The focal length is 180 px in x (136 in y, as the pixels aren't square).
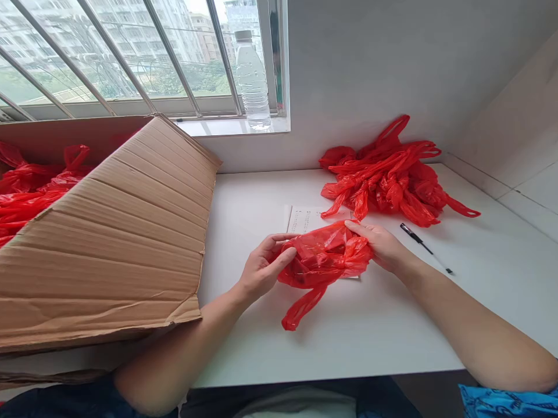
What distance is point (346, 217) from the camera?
437 mm

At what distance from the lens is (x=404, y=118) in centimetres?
46.9

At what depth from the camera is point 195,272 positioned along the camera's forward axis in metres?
0.29

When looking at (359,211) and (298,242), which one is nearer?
(298,242)

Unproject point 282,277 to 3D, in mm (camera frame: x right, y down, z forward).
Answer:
(6, 144, 292)

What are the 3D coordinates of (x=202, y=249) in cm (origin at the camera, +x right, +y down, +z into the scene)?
(-13.4, 9.4, 33.2)

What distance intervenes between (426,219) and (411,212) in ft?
0.11

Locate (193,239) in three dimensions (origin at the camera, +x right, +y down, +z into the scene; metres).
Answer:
(-0.148, 0.070, 0.328)

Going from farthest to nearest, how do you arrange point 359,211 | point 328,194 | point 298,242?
point 328,194 > point 359,211 > point 298,242

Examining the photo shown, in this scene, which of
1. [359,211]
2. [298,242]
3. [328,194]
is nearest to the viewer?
[298,242]

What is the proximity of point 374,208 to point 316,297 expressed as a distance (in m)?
0.29

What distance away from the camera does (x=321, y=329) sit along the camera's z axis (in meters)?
0.28

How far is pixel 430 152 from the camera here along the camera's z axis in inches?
20.24

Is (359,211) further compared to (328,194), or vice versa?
(328,194)

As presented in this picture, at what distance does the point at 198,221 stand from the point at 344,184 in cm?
34.1

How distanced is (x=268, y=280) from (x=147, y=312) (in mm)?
140

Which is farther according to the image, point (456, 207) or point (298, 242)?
point (456, 207)

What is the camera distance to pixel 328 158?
540mm

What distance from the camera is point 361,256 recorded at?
265 millimetres

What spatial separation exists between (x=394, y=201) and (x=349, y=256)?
231 millimetres

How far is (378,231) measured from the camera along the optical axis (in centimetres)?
29.9

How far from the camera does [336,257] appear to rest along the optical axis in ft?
0.90

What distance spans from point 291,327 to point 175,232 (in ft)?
0.82
